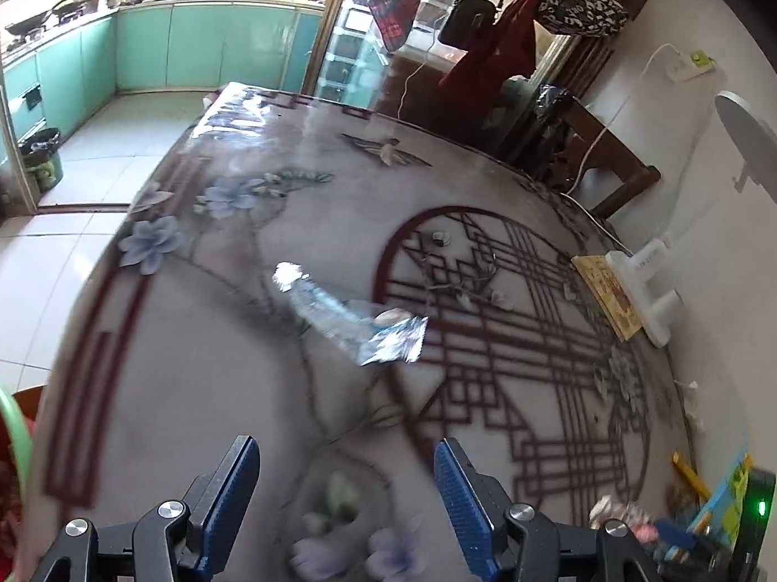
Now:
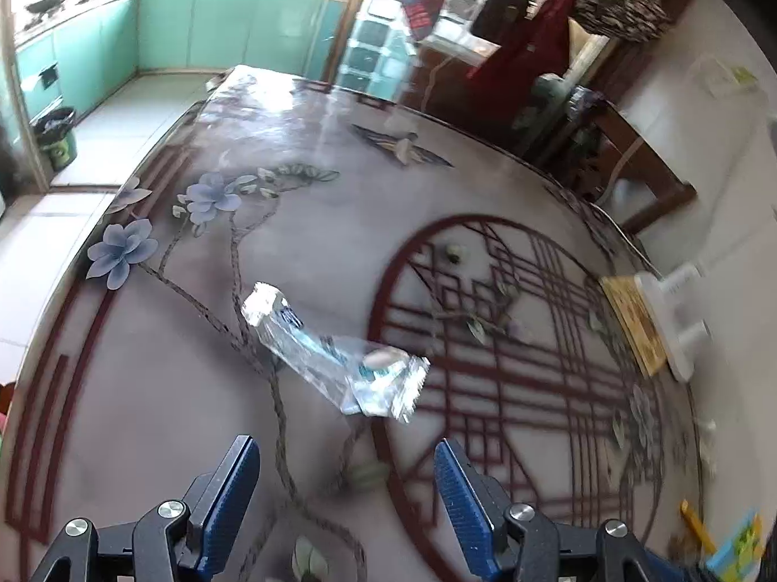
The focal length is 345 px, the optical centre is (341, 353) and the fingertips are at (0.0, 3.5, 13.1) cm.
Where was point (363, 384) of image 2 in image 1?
[376, 340]
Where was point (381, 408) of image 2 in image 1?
[393, 356]
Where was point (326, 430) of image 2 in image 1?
[348, 379]
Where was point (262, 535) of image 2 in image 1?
[301, 473]
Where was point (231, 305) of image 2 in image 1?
[257, 282]
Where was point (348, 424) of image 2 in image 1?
[365, 374]
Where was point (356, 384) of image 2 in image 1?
[370, 341]
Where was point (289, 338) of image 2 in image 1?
[311, 304]
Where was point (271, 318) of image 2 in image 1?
[295, 289]
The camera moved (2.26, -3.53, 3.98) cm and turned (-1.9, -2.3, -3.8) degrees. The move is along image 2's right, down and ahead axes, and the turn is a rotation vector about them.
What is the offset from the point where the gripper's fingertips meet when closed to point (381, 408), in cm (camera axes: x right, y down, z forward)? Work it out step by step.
Same point in image 1: (393, 356)
Lens distortion: small
Without the rotation = (393, 356) rotated by (1.9, 2.3, 3.8) degrees = (407, 348)
Parallax in y = 348 - 408 = -60 px
Pixels from centre = 348 - 353 = -5 px
Depth = (focal length * move down - pixels from centre * move ahead) / parallax = (345 * (-3.53) - (-5) * 3.98) / (-60) = (-1217.85 - (-19.9)) / (-60) = -1197.95 / (-60) = 20.0 cm
Right of the camera = (x - centre x) * depth / focal length = (381 - 341) * 20.0 / 345 = 2.3 cm
Down from the camera = (y - centre y) * depth / focal length = (408 - 353) * 20.0 / 345 = 3.2 cm
From the fingertips = (right, down, depth) - fingertips = (2.3, 3.2, 20.0) - (0.0, 3.5, 13.1) = (2.3, -0.3, 6.9) cm
Would closing now pinch that exact spot? no
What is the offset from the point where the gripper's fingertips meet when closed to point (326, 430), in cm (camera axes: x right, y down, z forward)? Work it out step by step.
Same point in image 1: (348, 379)
Lens distortion: small
Without the rotation = (348, 379) rotated by (1.9, 2.3, 3.8) degrees = (360, 368)
Parallax in y = 368 - 430 = -62 px
Pixels from centre = 368 - 353 = 15 px
Depth = (focal length * move down - pixels from centre * move ahead) / parallax = (345 * (-3.53) - 15 * 3.98) / (-62) = (-1217.85 - 59.7) / (-62) = -1277.55 / (-62) = 20.6 cm
Right of the camera = (x - centre x) * depth / focal length = (326 - 341) * 20.6 / 345 = -0.9 cm
Down from the camera = (y - centre y) * depth / focal length = (430 - 353) * 20.6 / 345 = 4.6 cm
From the fingertips = (right, down, depth) - fingertips = (-0.9, 4.6, 20.6) - (0.0, 3.5, 13.1) = (-0.9, 1.1, 7.5) cm
Would closing now pinch that exact spot? no
